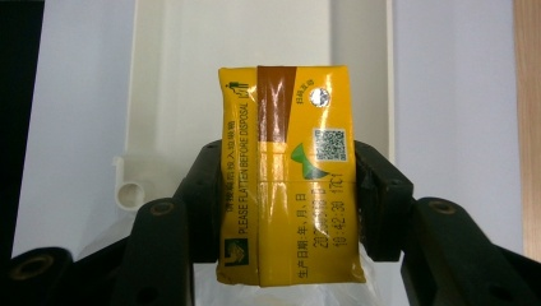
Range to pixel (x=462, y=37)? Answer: 0.309 m
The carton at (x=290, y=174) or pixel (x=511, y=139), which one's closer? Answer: the carton at (x=290, y=174)
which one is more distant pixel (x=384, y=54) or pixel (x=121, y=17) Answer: pixel (x=121, y=17)
